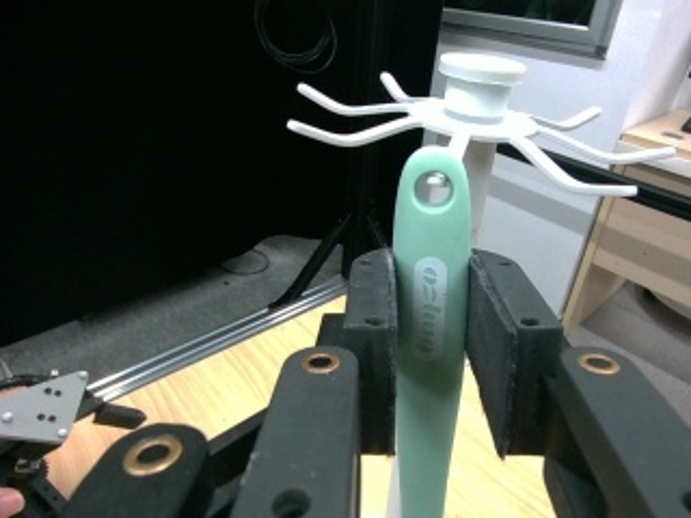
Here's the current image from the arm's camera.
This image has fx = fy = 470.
Input: What distance separates the hooks at column 473, row 106 from the camera (inches)? Number only.
Output: 5.3
Input: closer one? the surface at column 50, row 126 / the spatula handle at column 432, row 281
Output: spatula handle at column 432, row 281
Input: Estimate the camera's range to the surface at column 109, row 178. (Unit: inches) Number only.
Output: 51.3
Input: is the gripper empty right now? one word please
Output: no
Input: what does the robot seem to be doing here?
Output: it seems to be hanging a utensil on a rack or taking it off.
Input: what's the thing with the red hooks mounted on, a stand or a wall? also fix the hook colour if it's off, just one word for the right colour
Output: white
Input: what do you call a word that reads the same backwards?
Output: a palindrome
Input: Range to the surface at column 426, row 329 (inches)? Number only.
Output: 4.2
